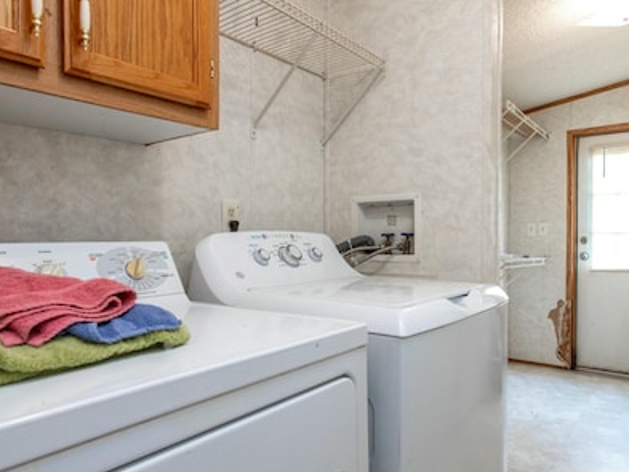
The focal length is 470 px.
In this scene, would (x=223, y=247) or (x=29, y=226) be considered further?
(x=223, y=247)

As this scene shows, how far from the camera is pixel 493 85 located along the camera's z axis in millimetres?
1772

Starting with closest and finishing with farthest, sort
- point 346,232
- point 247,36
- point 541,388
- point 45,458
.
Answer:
point 45,458 < point 247,36 < point 346,232 < point 541,388

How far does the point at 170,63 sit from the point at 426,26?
3.91 feet

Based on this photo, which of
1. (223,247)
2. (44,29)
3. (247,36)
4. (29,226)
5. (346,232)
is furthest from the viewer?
(346,232)

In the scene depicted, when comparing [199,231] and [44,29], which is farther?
[199,231]

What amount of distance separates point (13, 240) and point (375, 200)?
1339mm

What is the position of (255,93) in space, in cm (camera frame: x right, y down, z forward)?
(-23, -55, 185)

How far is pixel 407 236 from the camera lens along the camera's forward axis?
1983 millimetres

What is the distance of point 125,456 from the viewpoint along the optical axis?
1.71 feet

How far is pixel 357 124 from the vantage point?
2.10m

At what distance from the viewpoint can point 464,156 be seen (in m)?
1.81

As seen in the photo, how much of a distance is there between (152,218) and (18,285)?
78 centimetres

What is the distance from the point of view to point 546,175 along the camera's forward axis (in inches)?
171

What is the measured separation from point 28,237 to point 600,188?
4386 millimetres

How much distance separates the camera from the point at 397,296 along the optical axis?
3.86ft

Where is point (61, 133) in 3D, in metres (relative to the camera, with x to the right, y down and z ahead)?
(-0.70, -0.28, 1.29)

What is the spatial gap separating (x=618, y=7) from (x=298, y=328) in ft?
9.04

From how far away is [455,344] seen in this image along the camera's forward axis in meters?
1.12

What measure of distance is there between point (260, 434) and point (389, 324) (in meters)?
0.38

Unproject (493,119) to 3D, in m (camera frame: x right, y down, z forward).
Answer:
(0.66, -0.43, 1.78)

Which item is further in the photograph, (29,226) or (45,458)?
(29,226)

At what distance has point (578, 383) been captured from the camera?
386 cm
